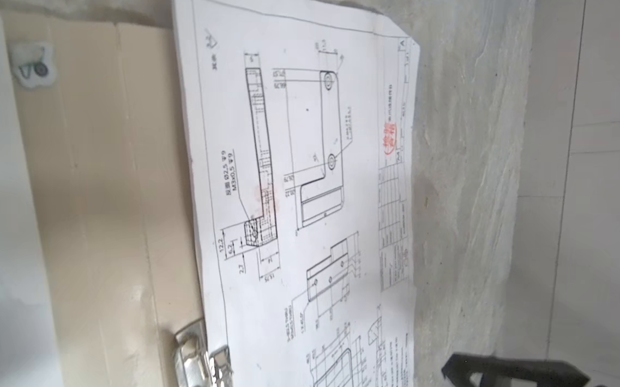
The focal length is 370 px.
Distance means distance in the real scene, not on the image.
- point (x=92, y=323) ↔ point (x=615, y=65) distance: 734 mm
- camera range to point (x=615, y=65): 627 mm
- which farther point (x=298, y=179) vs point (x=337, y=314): Point (x=337, y=314)
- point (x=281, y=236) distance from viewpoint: 184 mm
